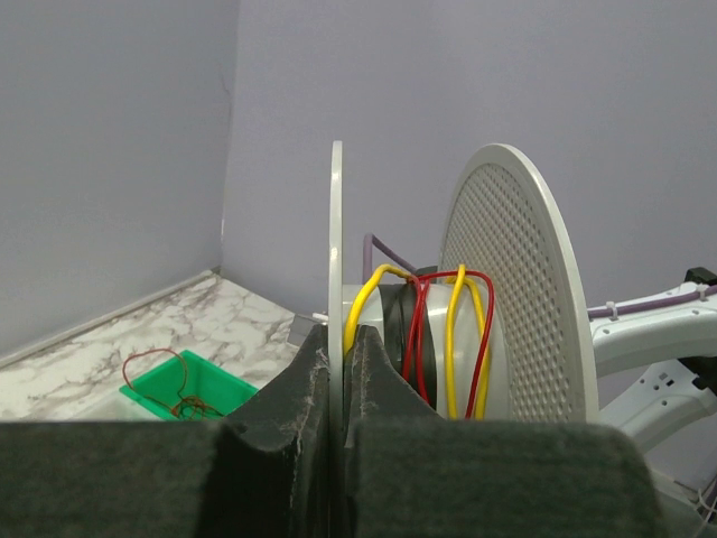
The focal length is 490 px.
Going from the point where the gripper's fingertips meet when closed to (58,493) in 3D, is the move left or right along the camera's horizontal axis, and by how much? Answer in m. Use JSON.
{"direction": "left", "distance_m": 0.016}

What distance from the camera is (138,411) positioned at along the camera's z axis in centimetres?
61.8

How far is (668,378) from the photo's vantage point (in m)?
0.503

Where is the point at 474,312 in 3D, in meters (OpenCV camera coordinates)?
(0.042, 0.016, 0.174)

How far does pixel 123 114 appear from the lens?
78.0 centimetres

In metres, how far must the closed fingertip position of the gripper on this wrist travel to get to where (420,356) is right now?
0.034

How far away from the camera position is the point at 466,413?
0.514 ft

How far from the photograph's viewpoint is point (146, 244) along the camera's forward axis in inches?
36.52

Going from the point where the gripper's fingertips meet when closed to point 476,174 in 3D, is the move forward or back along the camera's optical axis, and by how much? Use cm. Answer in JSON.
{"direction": "forward", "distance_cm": 5.6}

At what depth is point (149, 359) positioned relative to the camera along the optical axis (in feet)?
2.688

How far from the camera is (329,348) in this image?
0.383 ft

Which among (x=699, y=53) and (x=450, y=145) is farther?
(x=450, y=145)

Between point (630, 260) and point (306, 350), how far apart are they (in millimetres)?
725

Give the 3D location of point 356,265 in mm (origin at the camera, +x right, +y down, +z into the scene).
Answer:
(-3, -7, 959)

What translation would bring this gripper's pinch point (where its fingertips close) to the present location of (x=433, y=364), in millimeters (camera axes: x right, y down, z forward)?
(30, 13, 20)

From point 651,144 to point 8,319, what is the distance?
0.976 meters

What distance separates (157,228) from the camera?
0.938 metres

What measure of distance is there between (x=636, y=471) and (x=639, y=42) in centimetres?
75.1

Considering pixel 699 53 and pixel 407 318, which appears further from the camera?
pixel 699 53

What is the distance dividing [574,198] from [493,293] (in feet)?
2.060

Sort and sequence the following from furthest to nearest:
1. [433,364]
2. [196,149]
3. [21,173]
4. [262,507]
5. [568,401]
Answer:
[196,149] → [21,173] → [433,364] → [568,401] → [262,507]

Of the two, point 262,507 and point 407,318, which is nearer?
point 262,507

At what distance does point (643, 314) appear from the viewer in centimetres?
44.3

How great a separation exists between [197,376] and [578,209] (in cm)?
62.5

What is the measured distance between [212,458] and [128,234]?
945 millimetres

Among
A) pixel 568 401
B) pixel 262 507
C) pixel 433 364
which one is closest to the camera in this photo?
pixel 262 507

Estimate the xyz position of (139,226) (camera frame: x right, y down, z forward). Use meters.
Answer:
(-0.401, -0.077, 0.897)
